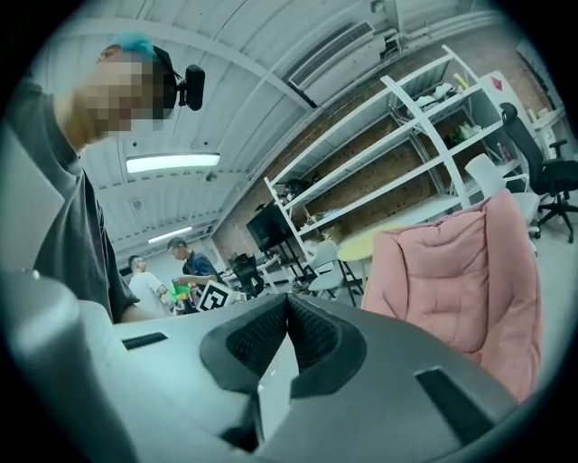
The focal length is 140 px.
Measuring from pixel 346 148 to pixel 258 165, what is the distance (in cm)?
175.3

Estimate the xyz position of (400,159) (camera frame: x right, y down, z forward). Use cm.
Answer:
(143.5, -90.8, 137.7)

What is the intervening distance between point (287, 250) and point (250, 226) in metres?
0.94

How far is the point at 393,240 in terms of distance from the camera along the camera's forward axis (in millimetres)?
550

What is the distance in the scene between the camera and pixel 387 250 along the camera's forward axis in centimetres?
54.1

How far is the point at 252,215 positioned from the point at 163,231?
2.57 m

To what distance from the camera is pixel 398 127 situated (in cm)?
123.8

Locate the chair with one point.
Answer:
(461, 272)

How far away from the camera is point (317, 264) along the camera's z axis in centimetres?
164.4

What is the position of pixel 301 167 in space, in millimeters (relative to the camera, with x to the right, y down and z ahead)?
(155, -885, 1860)

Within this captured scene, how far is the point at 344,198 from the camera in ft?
6.48

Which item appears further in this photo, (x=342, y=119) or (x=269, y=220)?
(x=269, y=220)

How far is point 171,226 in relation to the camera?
3093 mm

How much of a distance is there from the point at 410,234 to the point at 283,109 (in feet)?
7.84

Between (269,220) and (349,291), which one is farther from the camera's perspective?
(269,220)

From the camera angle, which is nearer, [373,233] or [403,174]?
[373,233]

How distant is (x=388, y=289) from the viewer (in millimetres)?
471

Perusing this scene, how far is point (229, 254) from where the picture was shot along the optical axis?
188.07 inches
